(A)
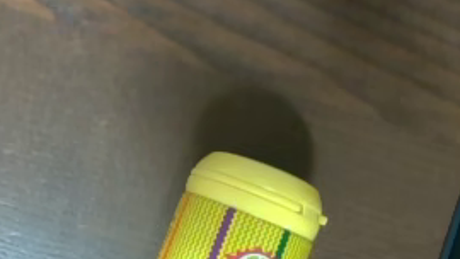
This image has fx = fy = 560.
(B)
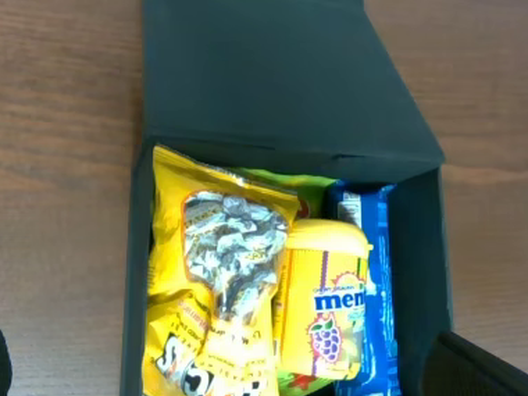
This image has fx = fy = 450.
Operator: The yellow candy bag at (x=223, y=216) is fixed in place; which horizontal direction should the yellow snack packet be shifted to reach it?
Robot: left
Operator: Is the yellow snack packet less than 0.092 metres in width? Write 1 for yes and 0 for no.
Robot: 1
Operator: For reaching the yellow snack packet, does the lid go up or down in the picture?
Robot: down
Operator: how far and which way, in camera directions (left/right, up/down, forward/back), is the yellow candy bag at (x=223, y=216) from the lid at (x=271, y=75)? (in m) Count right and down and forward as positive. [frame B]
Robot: (-0.034, 0.093, -0.048)
